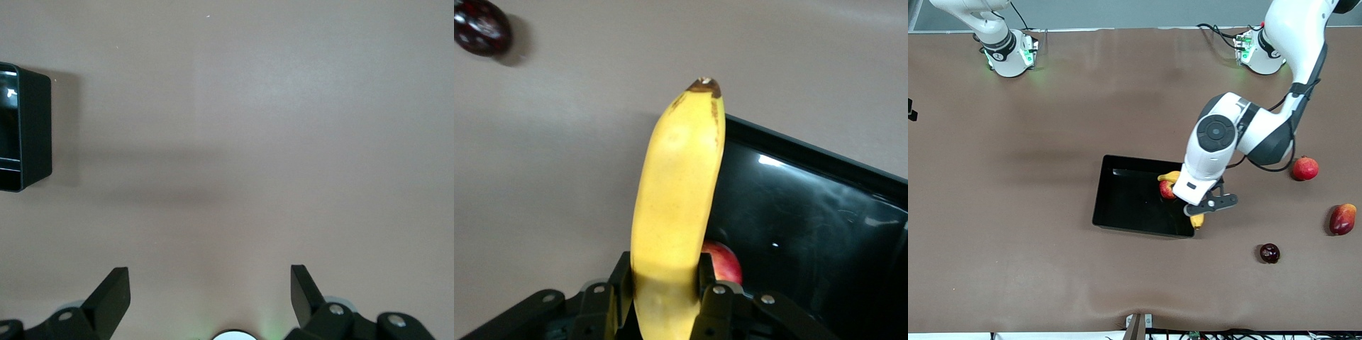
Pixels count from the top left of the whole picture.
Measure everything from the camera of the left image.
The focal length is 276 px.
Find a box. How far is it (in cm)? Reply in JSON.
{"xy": [32, 127], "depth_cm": 53.8}
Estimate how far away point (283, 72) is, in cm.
56.4
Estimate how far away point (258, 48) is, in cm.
55.5
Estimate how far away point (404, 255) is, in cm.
64.3
